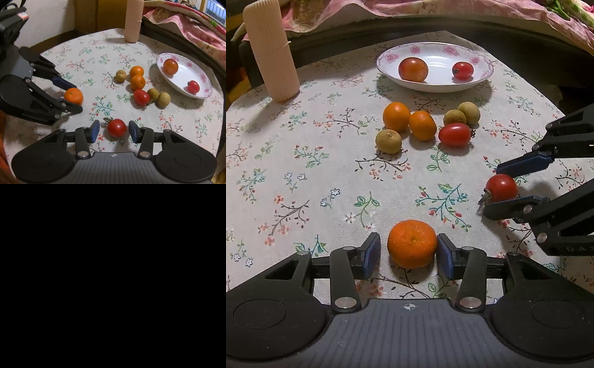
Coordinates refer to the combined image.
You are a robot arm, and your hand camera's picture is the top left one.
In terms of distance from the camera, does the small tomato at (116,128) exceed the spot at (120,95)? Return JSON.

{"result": false}

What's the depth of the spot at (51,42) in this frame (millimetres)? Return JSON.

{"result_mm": 821}

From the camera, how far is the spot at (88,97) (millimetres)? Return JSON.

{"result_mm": 200}

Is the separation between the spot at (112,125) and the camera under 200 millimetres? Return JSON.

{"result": true}

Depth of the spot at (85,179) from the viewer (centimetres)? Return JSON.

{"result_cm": 3.7}

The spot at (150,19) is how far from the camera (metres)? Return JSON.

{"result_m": 0.302}

